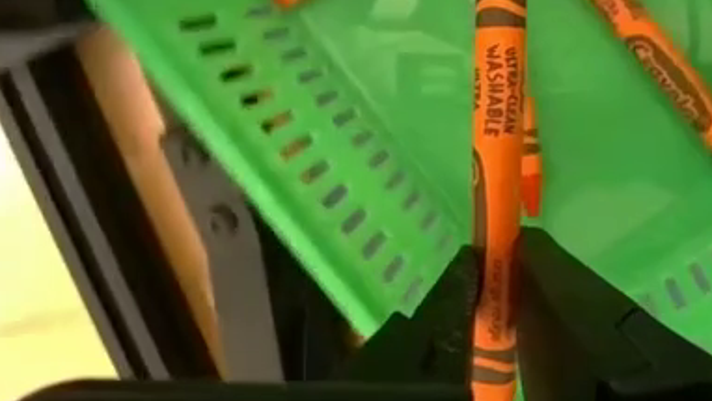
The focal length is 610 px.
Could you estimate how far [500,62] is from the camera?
0.094 metres

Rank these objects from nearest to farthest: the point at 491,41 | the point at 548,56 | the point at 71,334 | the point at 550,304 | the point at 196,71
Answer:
the point at 550,304, the point at 491,41, the point at 196,71, the point at 548,56, the point at 71,334

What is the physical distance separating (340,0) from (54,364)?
0.182 meters

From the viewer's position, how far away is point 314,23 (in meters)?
0.164

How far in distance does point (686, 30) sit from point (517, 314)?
0.096 metres

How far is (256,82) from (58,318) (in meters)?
0.148

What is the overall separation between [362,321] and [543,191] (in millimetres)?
66

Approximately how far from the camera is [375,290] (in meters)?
0.132

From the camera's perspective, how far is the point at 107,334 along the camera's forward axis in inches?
8.16

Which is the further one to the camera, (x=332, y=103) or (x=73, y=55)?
(x=73, y=55)

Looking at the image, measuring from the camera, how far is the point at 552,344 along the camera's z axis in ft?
0.224

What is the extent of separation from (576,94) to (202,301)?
5.47 inches

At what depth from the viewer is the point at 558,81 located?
0.150 meters

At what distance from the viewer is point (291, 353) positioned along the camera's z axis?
17.2 centimetres

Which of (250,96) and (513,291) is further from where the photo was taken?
(250,96)

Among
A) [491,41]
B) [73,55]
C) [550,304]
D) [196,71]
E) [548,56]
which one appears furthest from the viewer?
[73,55]

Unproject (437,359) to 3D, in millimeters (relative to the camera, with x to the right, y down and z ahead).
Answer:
(8, 16, 63)

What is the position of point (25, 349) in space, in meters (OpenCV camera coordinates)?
(-0.126, 0.057, 0.249)

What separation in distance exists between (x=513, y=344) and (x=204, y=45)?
89 mm

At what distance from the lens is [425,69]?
160 millimetres

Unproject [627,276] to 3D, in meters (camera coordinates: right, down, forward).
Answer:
(0.074, 0.021, 0.160)

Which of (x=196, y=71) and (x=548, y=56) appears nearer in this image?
(x=196, y=71)

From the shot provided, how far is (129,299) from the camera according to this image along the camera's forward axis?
0.652 ft
